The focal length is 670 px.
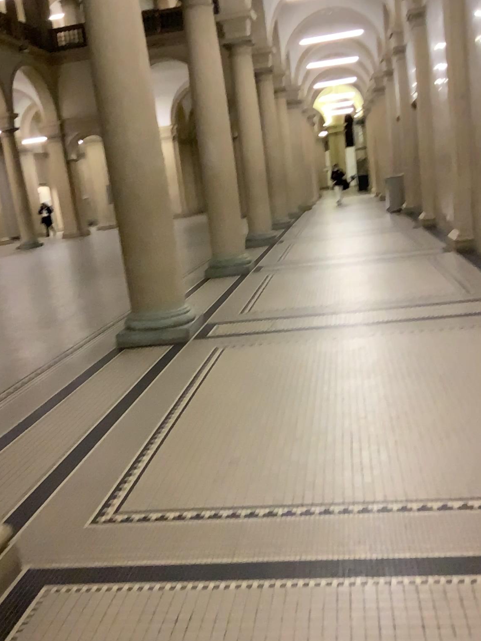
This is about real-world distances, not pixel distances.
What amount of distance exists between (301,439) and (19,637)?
1.80 meters

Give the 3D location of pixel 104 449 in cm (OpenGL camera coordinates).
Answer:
(-79, -75, -385)

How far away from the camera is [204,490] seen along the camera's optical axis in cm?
314

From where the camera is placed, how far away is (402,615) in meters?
2.09

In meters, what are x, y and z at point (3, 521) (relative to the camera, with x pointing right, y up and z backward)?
(-1.08, -0.92, -3.03)

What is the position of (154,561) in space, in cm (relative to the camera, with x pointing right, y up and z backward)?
(-33, -93, -256)

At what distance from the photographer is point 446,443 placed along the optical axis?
3374 millimetres

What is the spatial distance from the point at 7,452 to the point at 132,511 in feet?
4.25

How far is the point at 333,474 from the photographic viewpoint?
3148 millimetres

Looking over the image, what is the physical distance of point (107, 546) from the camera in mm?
2724

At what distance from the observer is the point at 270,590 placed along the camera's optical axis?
2.30 meters

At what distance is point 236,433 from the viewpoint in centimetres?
383

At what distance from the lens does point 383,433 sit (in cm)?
357

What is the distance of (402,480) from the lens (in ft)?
9.93
